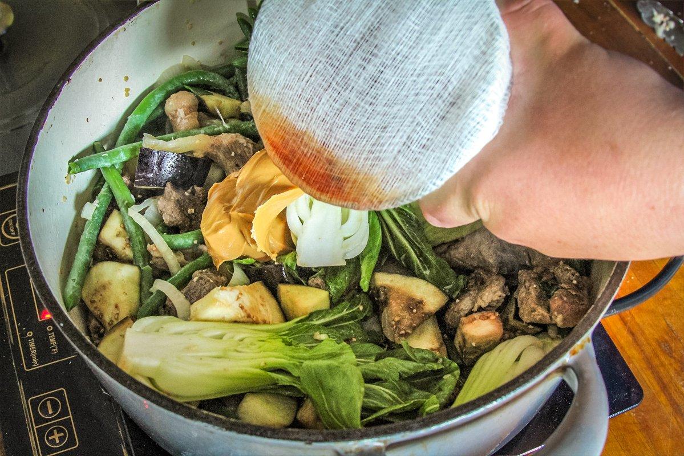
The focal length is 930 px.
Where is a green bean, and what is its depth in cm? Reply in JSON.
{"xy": [134, 146], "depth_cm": 52.1}
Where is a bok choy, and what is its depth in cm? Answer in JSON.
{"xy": [291, 365], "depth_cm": 46.1}
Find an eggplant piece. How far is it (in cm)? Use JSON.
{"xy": [169, 170], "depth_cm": 51.5}
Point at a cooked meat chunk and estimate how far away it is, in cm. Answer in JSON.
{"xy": [490, 253], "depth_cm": 49.1}
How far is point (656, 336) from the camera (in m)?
0.56
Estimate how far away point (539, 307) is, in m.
0.47
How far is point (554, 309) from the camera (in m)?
0.46
